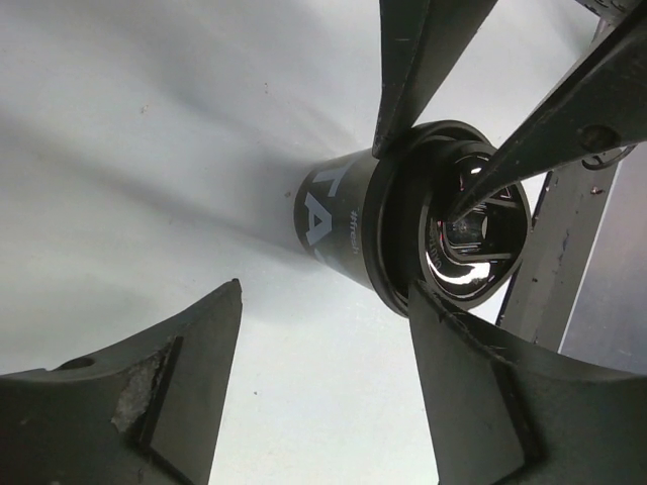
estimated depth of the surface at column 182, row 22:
7.5 inches
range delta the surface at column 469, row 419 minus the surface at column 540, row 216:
-11.6 inches
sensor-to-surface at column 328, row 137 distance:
9.5 inches
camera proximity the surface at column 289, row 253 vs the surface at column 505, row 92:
the surface at column 289, row 253
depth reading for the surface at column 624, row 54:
2.9 inches
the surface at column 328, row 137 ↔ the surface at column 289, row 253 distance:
2.9 inches
